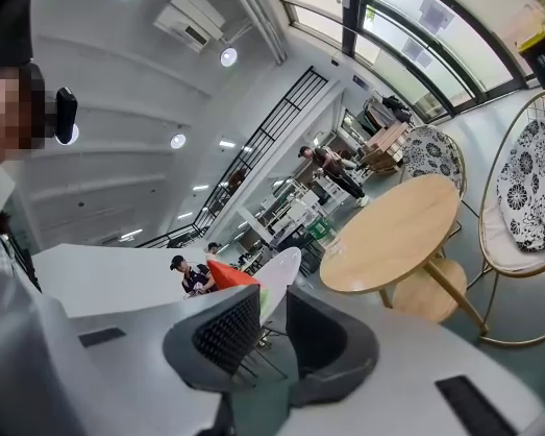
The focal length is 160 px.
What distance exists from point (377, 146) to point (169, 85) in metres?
5.194

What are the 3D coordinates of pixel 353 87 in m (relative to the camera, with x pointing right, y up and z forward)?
(1.990, 3.162, 2.866)

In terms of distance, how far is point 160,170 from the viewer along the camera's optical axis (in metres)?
4.661

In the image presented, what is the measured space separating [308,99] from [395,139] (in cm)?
278.3

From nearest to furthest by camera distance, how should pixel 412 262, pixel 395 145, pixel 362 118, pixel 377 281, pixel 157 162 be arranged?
pixel 412 262 → pixel 377 281 → pixel 395 145 → pixel 362 118 → pixel 157 162

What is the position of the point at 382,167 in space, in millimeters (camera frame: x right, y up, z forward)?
(2350, 1050, 2843)

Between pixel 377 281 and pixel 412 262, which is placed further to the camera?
pixel 377 281

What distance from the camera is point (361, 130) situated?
12.604 feet

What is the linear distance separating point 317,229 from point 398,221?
298mm

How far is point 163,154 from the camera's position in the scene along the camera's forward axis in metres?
4.327

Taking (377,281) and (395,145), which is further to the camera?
(395,145)

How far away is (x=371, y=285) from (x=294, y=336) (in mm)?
322

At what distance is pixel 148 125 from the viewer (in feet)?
11.041

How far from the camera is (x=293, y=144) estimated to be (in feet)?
14.134

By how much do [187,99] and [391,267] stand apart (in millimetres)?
5581

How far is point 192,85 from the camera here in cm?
327.8

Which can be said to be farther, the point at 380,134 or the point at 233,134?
the point at 233,134

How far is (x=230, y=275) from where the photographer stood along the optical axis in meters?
0.155

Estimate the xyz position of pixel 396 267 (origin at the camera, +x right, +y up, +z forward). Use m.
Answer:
(0.279, -0.115, 0.296)

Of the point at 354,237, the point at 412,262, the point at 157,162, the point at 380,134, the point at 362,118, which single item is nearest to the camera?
the point at 412,262

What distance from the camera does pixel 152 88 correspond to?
2664 millimetres

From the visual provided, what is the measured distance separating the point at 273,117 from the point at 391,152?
11.402ft

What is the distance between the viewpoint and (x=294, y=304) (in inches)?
3.60
